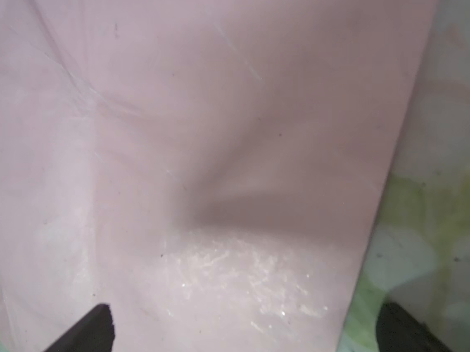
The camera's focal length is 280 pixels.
Relative to the gripper's fingertips, the paper at (136,88) is positioned 44 mm left, 61 mm up and 54 mm forward.
